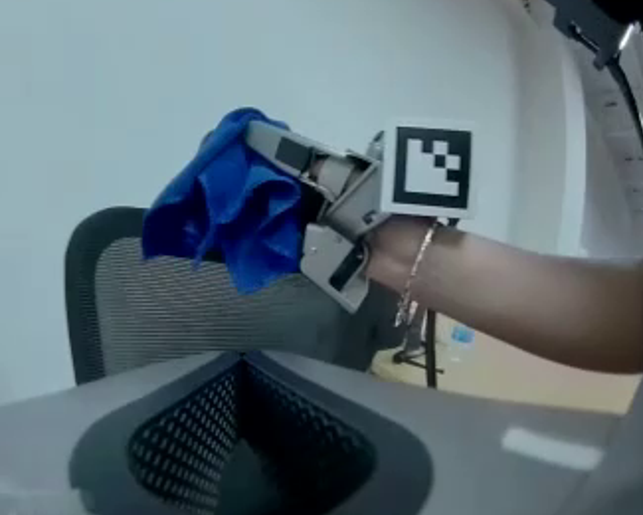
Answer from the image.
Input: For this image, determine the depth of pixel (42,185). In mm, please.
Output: ~445 millimeters.
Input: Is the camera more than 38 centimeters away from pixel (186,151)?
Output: Yes.
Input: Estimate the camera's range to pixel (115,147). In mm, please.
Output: ~522 millimeters.
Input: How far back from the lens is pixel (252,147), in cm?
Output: ~25.5 centimeters.
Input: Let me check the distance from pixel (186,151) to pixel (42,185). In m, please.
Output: ~0.350 meters.
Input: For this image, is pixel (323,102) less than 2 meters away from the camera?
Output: Yes.
